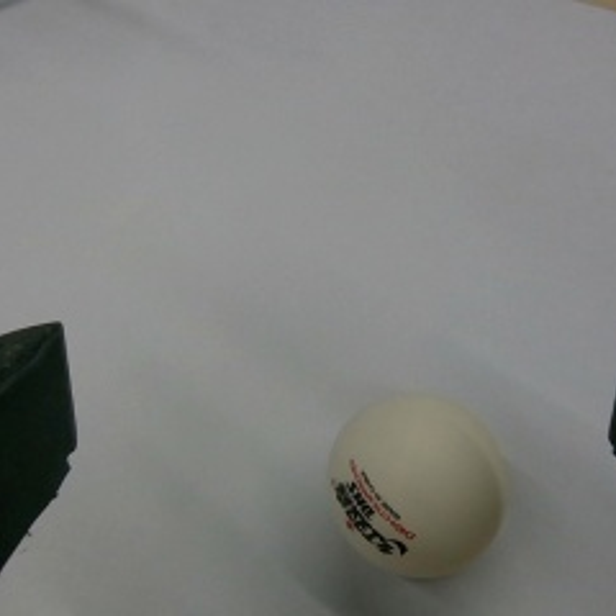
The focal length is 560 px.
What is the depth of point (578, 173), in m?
0.219
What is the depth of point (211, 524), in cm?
14.1
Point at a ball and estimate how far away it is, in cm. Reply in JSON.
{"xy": [417, 486], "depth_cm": 10.7}
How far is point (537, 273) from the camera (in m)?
0.189
